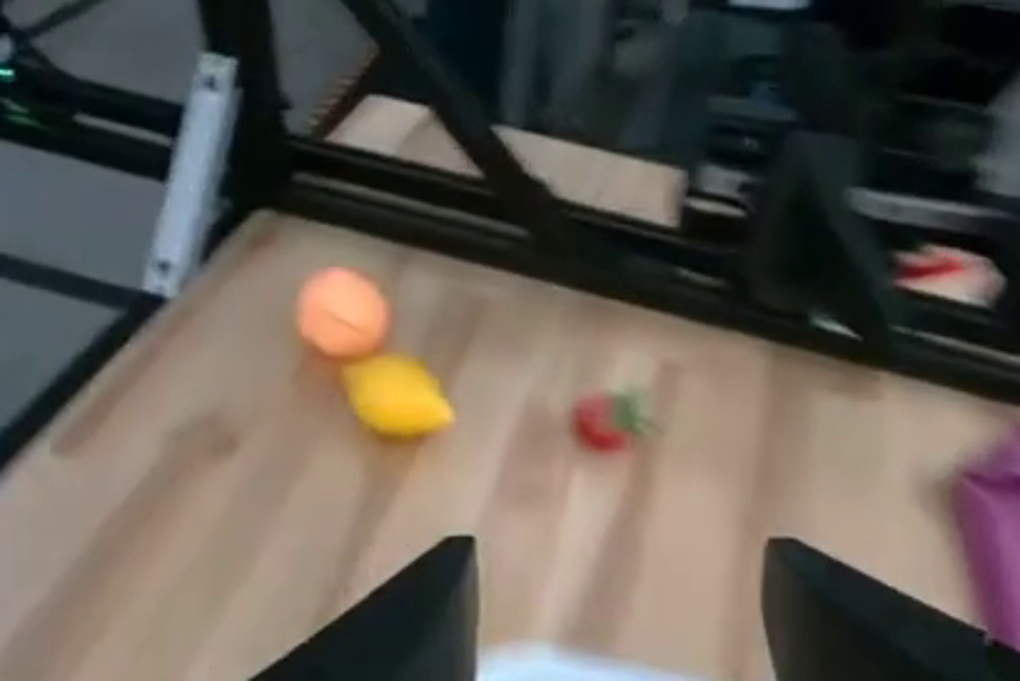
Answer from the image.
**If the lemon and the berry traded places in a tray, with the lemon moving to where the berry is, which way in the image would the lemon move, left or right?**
right

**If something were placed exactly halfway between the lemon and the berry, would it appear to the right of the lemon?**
yes

